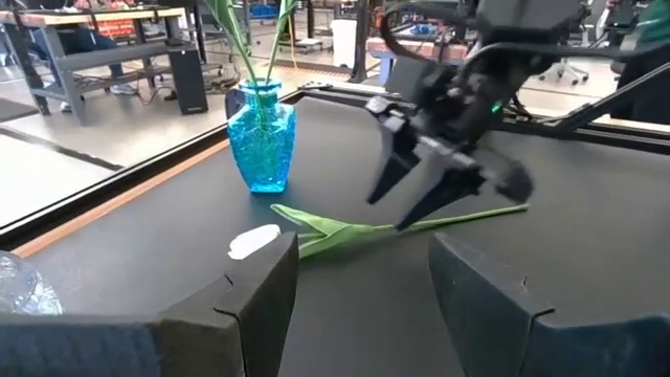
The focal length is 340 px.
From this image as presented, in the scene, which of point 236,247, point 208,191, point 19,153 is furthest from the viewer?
point 19,153

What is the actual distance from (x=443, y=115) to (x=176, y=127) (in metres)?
3.28

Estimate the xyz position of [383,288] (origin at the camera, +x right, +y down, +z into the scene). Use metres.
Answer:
(0.039, 0.082, 0.287)

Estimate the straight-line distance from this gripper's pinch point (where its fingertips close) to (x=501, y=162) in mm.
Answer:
199

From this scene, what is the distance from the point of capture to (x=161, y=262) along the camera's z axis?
31.2 cm

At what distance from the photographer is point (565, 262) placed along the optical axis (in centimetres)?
31.5

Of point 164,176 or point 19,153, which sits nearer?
point 164,176

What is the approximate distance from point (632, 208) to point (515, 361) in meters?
0.45

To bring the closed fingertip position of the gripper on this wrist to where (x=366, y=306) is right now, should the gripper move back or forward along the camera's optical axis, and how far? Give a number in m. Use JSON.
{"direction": "forward", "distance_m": 0.161}

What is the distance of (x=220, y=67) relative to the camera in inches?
178.69

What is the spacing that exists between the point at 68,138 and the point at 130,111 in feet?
2.38

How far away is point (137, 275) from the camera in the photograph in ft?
0.98

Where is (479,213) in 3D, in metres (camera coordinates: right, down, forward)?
(0.159, 0.024, 0.377)

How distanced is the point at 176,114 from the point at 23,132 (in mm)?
1262

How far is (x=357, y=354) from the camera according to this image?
235mm

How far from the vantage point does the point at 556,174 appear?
463mm

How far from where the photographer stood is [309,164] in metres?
0.48

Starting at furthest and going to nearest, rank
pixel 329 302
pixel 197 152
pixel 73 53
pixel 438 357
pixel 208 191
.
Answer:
1. pixel 73 53
2. pixel 197 152
3. pixel 208 191
4. pixel 329 302
5. pixel 438 357

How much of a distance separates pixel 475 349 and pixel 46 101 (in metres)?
4.54

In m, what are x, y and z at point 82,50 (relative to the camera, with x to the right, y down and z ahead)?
(-2.305, -1.273, 3.033)

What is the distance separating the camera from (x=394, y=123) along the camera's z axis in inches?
12.81

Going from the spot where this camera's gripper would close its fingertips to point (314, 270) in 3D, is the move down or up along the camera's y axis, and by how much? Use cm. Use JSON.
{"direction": "down", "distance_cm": 5.2}

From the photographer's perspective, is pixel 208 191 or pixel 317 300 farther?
pixel 208 191

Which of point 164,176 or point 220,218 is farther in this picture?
point 164,176

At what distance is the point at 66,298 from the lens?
27.4cm

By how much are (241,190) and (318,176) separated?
0.331 feet

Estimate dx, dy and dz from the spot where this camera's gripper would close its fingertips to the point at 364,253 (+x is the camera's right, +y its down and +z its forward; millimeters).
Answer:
(16, 40, 214)
